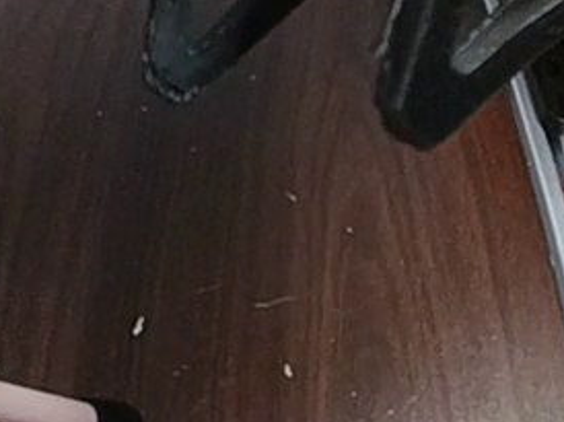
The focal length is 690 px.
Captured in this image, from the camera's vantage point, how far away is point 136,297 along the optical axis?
0.288 metres

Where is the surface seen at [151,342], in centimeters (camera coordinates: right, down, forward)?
(-5.3, 5.3, 27.5)

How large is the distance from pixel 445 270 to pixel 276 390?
0.093m

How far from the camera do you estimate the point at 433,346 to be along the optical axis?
0.274m

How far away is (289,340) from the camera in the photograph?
276 mm

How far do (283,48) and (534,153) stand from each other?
0.154m

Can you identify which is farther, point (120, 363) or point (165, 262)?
point (165, 262)

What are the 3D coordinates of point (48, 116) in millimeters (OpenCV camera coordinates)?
(-126, -52, 359)

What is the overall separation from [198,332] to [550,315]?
0.494 feet

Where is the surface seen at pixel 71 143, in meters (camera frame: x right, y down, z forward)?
(-0.109, -0.036, 0.346)

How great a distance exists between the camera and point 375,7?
423 mm

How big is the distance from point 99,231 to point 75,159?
0.164 feet

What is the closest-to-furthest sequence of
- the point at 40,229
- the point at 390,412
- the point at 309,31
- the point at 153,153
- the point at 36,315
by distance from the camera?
the point at 390,412
the point at 36,315
the point at 40,229
the point at 153,153
the point at 309,31

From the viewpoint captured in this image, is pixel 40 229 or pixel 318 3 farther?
pixel 318 3

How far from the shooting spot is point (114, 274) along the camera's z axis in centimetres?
29.6

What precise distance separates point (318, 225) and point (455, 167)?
0.258 ft

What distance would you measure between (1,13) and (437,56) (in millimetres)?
391

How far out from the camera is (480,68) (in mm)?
123

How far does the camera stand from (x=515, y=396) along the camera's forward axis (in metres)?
0.259

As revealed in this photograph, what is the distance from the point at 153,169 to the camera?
0.334 meters

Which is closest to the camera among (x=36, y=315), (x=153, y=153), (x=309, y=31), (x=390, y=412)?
(x=390, y=412)

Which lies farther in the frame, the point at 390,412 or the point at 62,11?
the point at 62,11

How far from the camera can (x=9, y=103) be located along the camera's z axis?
36.8cm
